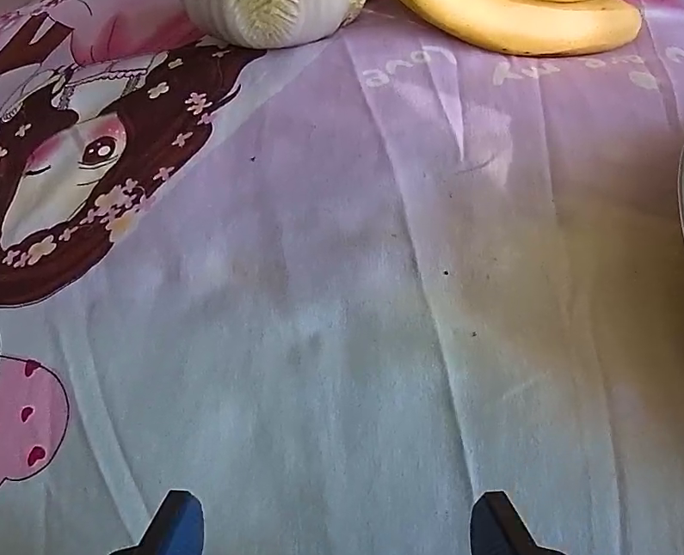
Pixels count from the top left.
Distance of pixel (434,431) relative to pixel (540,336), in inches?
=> 2.1 in
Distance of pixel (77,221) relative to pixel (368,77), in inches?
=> 6.3 in
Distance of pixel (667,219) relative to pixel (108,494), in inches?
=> 9.8 in
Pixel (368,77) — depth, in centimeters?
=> 25.6 cm
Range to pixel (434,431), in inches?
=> 6.4 in
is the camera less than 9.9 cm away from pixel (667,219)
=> no
